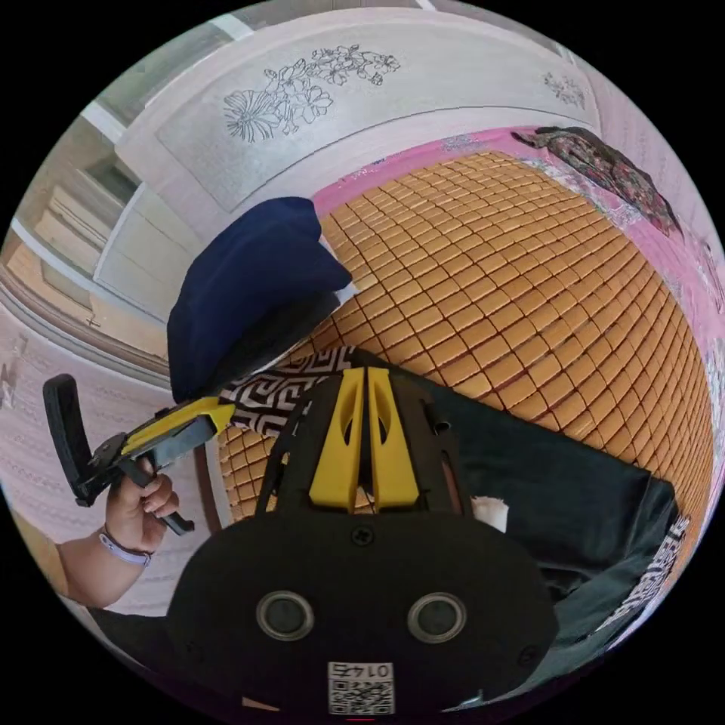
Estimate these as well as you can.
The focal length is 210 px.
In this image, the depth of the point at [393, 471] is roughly 0.066 m.
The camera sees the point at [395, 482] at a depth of 0.063 m.
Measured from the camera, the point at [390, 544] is 0.042 m away.
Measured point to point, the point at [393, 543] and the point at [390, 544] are 0.001 m apart.
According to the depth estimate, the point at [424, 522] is 0.046 m from the camera.
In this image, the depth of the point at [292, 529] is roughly 0.045 m.
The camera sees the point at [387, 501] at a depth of 0.058 m.
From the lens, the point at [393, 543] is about 0.042 m away.
